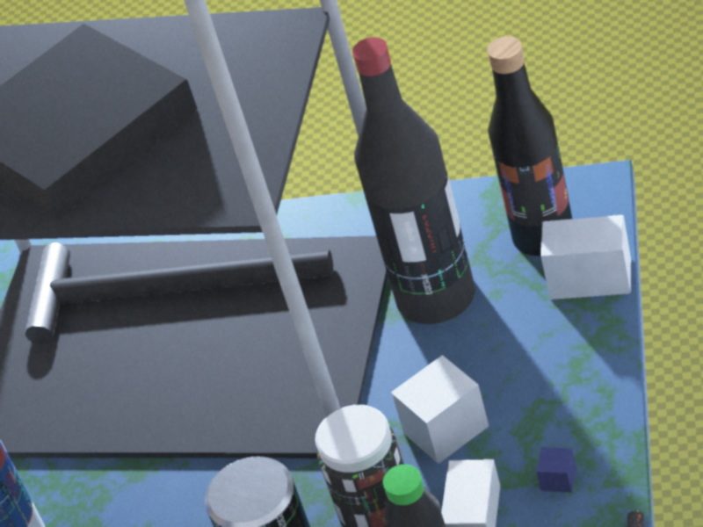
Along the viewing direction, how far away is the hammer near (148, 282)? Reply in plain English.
It's 2.00 m away.
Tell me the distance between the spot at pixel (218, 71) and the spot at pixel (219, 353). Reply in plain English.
About 0.49 m apart.
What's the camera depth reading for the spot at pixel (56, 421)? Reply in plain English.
That's 1.93 m.
